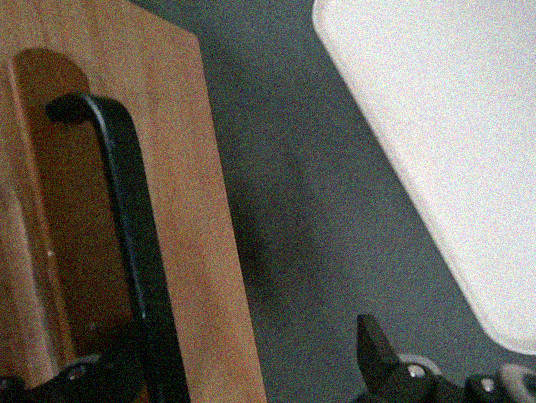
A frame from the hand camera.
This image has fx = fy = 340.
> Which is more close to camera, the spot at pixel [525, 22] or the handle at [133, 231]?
Comparing how far the spot at pixel [525, 22] and the handle at [133, 231] are from the camera, the nearer is the handle at [133, 231].
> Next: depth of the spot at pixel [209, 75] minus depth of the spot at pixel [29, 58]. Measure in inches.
The distance from the camera to the spot at pixel [209, 75] exceeds that to the spot at pixel [29, 58] by 11.2 in.
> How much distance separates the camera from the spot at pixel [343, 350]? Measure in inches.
The spot at pixel [343, 350] is at a depth of 14.7 in.
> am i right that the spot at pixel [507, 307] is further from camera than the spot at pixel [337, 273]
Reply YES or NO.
NO
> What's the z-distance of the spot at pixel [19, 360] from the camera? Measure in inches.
The range from the camera to the spot at pixel [19, 360] is 4.7 in.
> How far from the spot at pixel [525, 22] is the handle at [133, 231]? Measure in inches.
Measured in 3D, the distance from the handle at [133, 231] to the spot at pixel [525, 22] is 13.0 in.
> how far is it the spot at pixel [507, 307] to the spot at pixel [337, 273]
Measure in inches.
The segment joining the spot at pixel [507, 307] and the spot at pixel [337, 273] has a length of 6.1 in.
